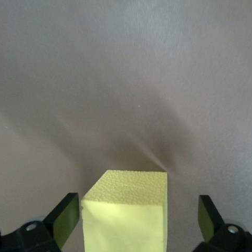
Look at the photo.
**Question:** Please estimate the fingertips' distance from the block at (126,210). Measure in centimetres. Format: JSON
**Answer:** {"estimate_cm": 2.6}

